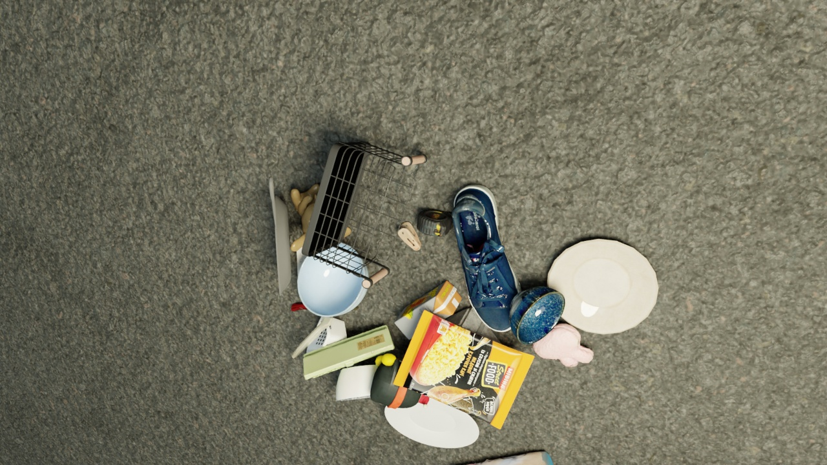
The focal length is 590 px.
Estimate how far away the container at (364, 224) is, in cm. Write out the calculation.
Endpoints: (388, 150), (364, 288)
Physical size: about 25.0 cm
Size in pixels = sqrt((388 - 364)^2 + (288 - 150)^2) = 140 px
Distance from the camera = focal length * physical size / size in pixels = 590 * 25.0 / 140 = 105.4 cm
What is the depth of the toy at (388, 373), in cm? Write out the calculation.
Endpoints: (370, 397), (428, 397)
Physical size: about 11.7 cm
Size in pixels = 428 - 370 = 58 px
Distance from the camera = focal length * physical size / size in pixels = 590 * 11.7 / 58 = 119.0 cm
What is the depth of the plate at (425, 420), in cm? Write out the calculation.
Endpoints: (384, 407), (478, 438)
Physical size: about 21.3 cm
Size in pixels = sqrt((478 - 384)^2 + (438 - 407)^2) = 99 px
Distance from the camera = focal length * physical size / size in pixels = 590 * 21.3 / 99 = 126.9 cm
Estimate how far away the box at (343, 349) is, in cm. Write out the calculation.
Endpoints: (303, 368), (391, 337)
Physical size: about 19.3 cm
Size in pixels = sqrt((391 - 303)^2 + (368 - 337)^2) = 93 px
Distance from the camera = focal length * physical size / size in pixels = 590 * 19.3 / 93 = 122.4 cm
